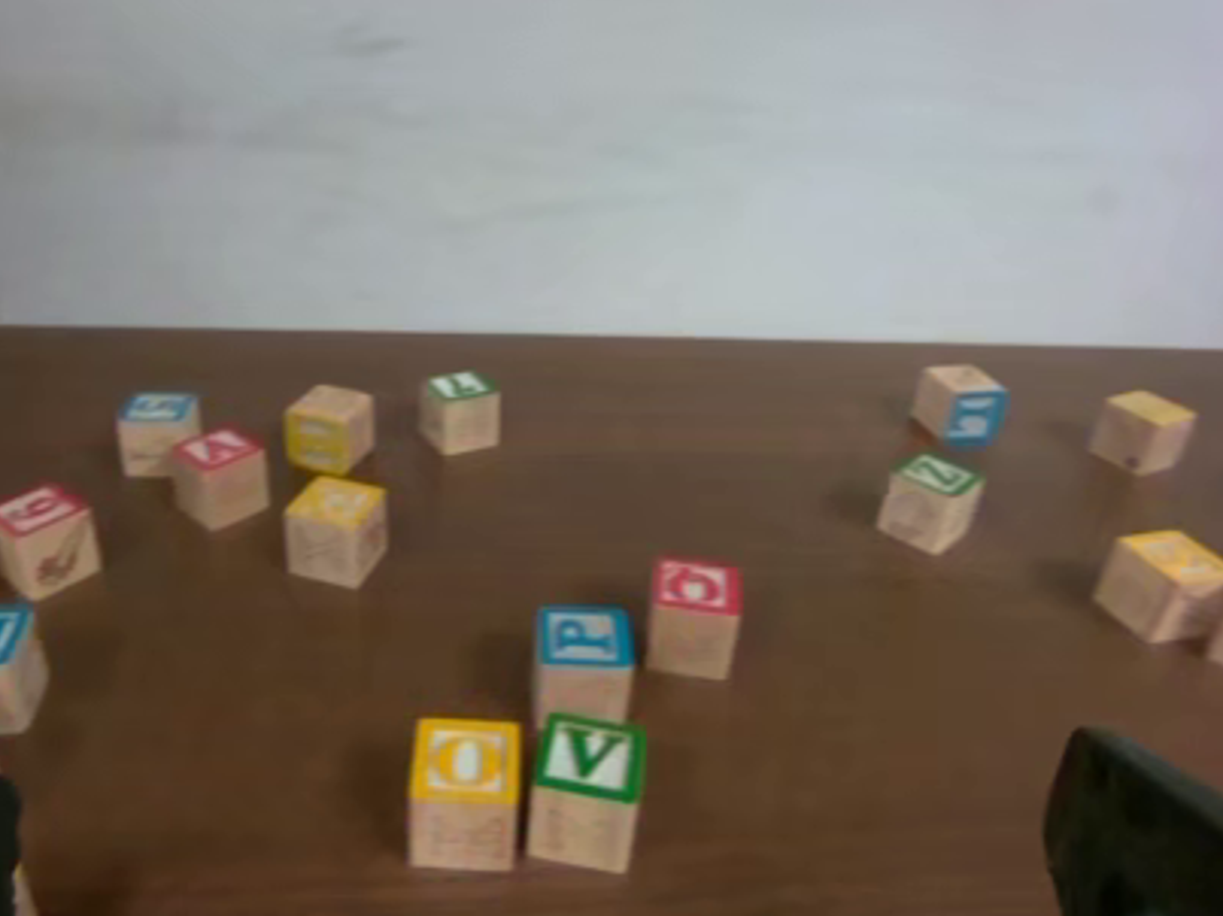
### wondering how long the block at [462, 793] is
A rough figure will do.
Physically, the block at [462, 793] is about 41 millimetres in length.

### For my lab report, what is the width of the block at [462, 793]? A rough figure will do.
A grasp on the block at [462, 793] requires a jaw opening of about 29 millimetres.

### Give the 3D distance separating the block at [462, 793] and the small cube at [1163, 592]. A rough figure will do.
The estimated distance from the small cube at [1163, 592] to the block at [462, 793] is 291 millimetres.

